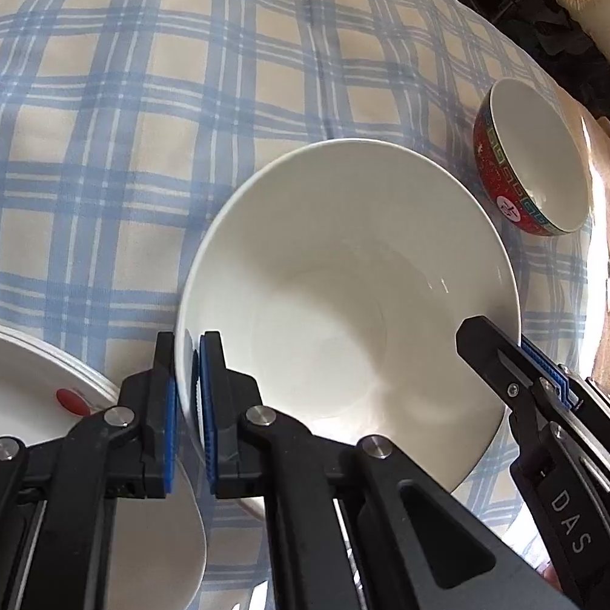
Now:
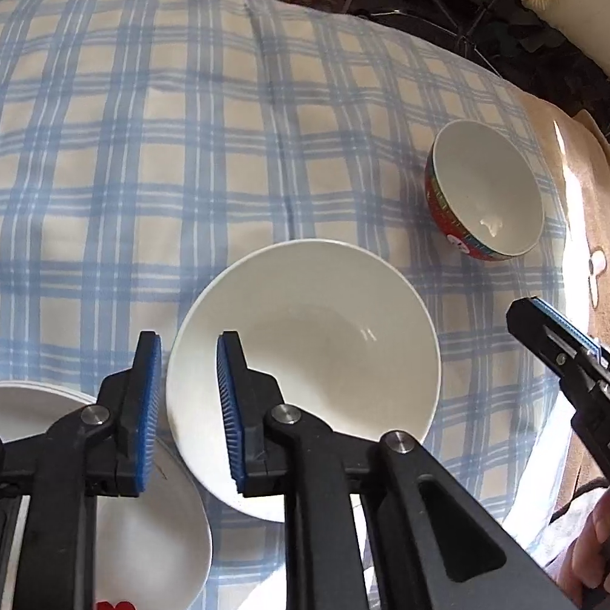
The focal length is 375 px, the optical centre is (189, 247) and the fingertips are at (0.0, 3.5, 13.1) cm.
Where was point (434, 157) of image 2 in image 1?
[491, 106]
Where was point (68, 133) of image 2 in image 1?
[65, 18]
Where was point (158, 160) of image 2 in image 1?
[174, 53]
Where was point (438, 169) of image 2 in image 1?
[495, 119]
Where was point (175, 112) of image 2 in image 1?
[199, 8]
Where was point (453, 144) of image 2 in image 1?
[504, 101]
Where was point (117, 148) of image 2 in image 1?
[124, 36]
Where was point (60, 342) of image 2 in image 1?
[22, 270]
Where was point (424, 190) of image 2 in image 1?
[471, 145]
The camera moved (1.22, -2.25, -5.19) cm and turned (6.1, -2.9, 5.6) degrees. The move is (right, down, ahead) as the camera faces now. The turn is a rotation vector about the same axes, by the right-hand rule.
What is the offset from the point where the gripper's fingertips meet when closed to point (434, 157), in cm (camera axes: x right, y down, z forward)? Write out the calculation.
Same point in image 1: (491, 106)
Lens distortion: too large to triangulate
Estimated depth ≈ 20.3 cm
Right of the camera ≈ 16.1 cm
Down from the camera ≈ -5.9 cm
From the fingertips = (right, down, depth) − fingertips = (16.1, -5.9, 20.3) − (0.0, 3.5, 13.1) = (16.1, -9.4, 7.2) cm
Between the fingers? no
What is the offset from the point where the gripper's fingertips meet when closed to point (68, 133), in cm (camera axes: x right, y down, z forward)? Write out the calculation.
Same point in image 1: (65, 18)
Lens distortion: too large to triangulate
Estimated depth ≈ 23.6 cm
Right of the camera ≈ -8.2 cm
Down from the camera ≈ -7.7 cm
From the fingertips = (right, down, depth) − fingertips = (-8.2, -7.7, 23.6) − (0.0, 3.5, 13.1) = (-8.2, -11.2, 10.5) cm
Between the fingers? no
